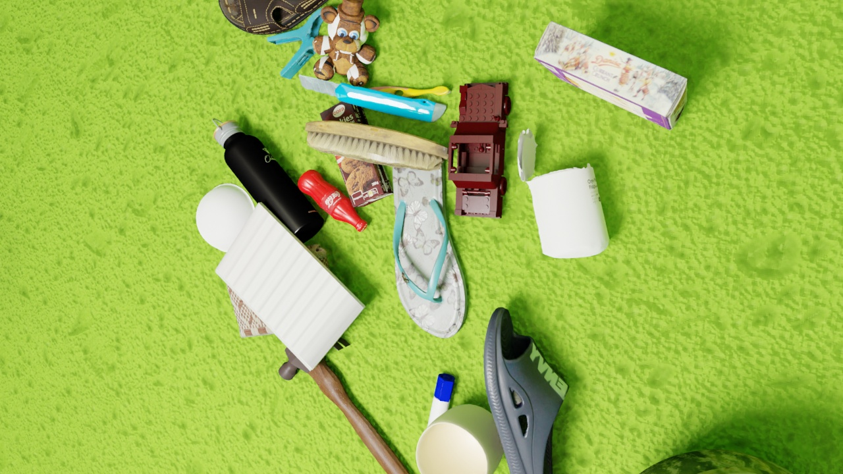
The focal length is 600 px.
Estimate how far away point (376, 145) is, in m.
0.763
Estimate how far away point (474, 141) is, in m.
0.725
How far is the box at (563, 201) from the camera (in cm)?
71.1
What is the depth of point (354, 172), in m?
0.828
